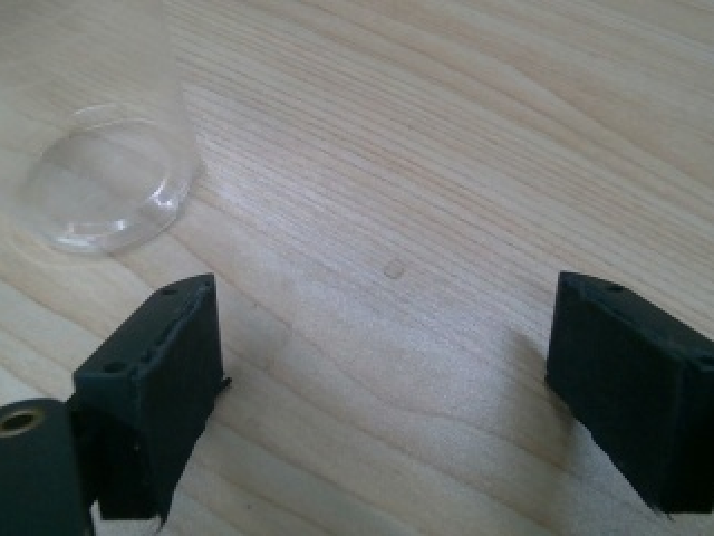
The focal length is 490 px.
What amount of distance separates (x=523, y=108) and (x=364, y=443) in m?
0.108

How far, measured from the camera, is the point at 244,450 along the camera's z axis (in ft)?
0.308

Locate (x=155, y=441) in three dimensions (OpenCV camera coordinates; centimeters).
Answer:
(-2.7, 2.3, 6.4)

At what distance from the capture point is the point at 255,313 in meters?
0.109

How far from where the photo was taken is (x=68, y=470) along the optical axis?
0.051m

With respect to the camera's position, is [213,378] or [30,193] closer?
[213,378]

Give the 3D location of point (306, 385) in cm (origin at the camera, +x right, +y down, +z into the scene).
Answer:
(-1.1, 2.4, 10.1)

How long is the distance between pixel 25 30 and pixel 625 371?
7.82 inches

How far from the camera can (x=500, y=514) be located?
90mm

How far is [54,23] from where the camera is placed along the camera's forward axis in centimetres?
16.0

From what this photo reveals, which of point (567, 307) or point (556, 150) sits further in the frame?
point (556, 150)

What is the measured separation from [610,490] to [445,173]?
0.269 feet

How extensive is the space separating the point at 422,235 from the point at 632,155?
0.221 ft

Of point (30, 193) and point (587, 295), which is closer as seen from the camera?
point (587, 295)

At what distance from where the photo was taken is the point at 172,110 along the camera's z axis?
0.140 meters

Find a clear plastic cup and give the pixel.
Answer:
(101,177)

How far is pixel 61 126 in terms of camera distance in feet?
0.447

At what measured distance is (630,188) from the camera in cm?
13.1
